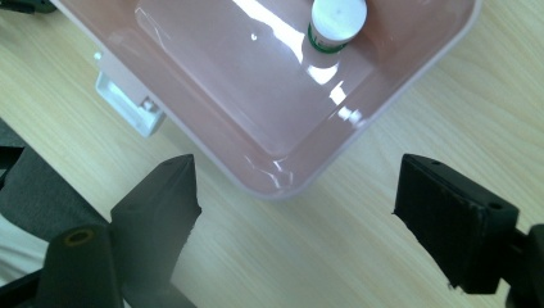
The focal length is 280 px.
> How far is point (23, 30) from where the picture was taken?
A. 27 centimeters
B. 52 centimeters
A. 27 centimeters
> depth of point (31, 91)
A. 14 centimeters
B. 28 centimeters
B. 28 centimeters
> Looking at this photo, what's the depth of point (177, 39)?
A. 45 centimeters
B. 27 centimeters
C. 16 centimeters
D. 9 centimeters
B. 27 centimeters
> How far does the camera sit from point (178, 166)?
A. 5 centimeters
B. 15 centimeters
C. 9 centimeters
C. 9 centimeters
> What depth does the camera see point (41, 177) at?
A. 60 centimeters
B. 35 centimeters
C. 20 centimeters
B. 35 centimeters
